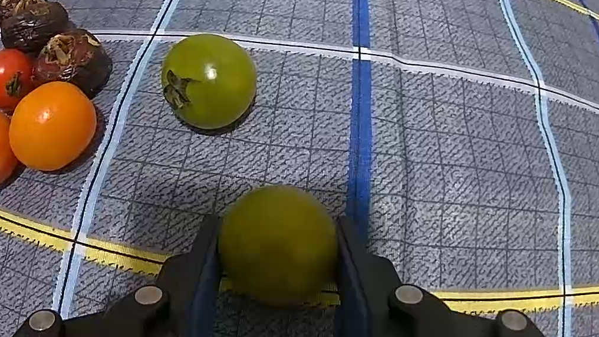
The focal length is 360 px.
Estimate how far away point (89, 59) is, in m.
0.144
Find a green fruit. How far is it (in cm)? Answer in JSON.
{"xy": [208, 76], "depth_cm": 12.4}
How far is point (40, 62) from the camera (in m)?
0.141
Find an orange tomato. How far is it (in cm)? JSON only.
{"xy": [54, 121], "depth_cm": 11.8}
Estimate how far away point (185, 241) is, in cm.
12.5
